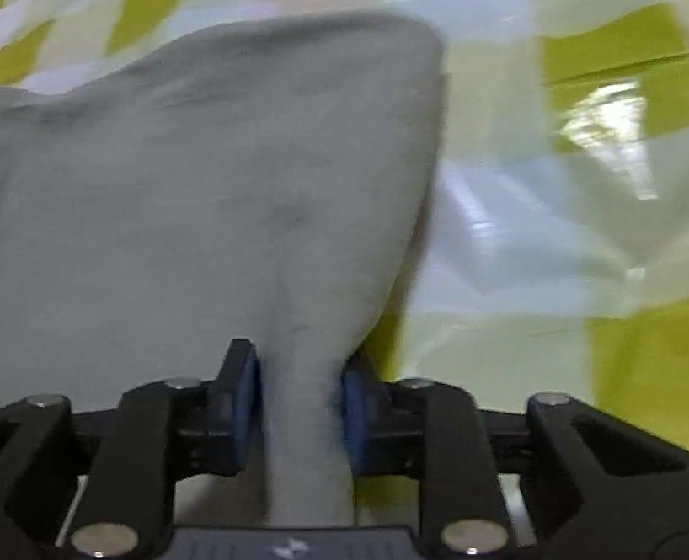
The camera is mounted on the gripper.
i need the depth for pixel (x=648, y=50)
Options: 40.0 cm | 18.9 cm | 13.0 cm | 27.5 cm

18.9 cm

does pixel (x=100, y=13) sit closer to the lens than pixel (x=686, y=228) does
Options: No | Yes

No

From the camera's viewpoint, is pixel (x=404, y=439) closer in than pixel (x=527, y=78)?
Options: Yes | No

Yes

